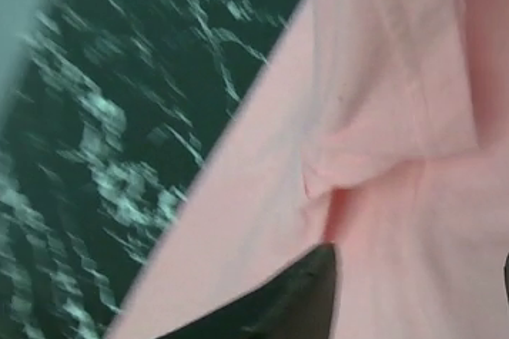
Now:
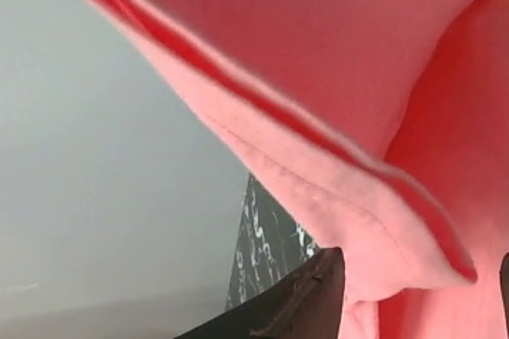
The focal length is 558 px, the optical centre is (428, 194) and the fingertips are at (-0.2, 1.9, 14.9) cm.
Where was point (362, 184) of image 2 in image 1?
[439, 29]
